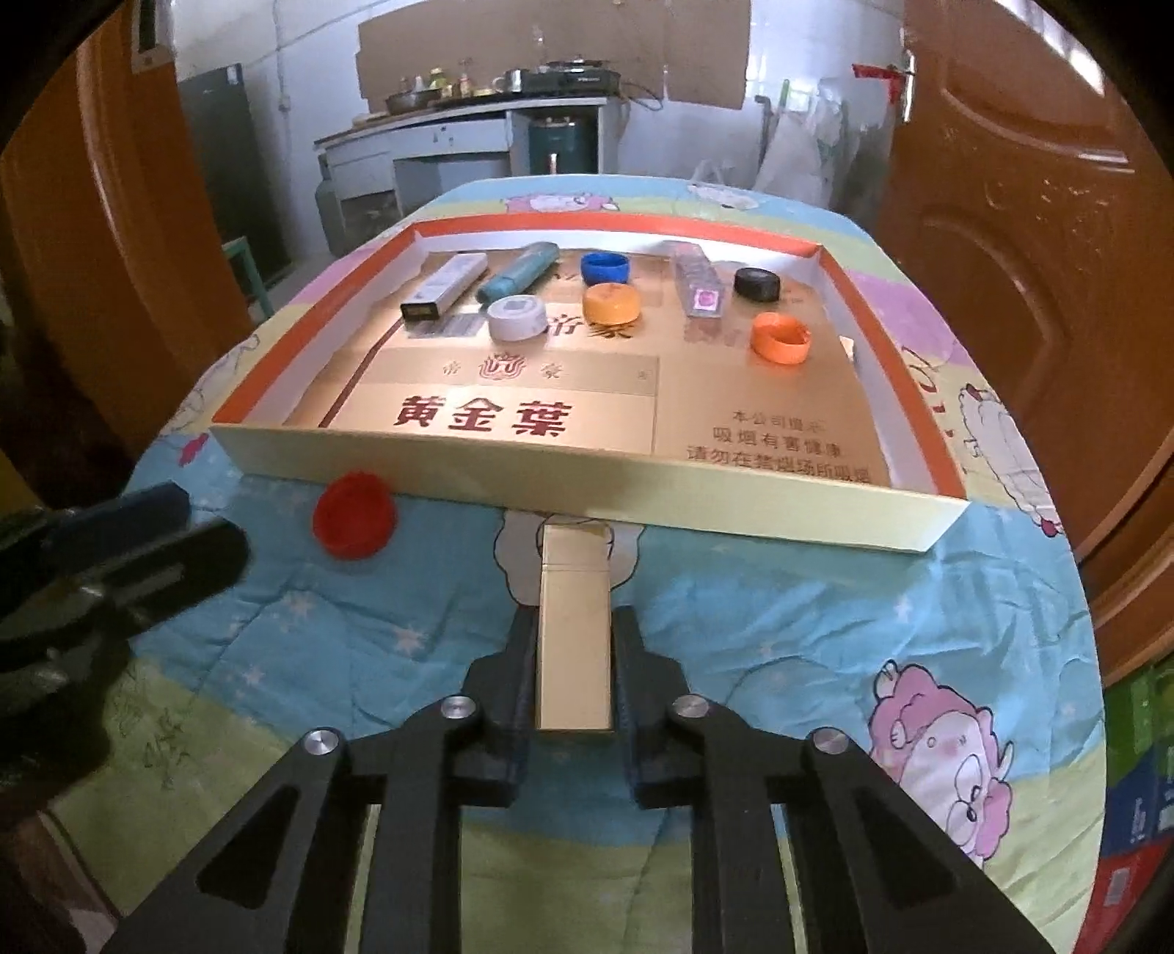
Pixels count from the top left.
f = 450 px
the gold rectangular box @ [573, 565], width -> Just about 18 mm.
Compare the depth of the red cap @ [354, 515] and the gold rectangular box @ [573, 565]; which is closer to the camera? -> Closer: the gold rectangular box
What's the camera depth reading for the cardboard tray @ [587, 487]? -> Close to 137 mm.
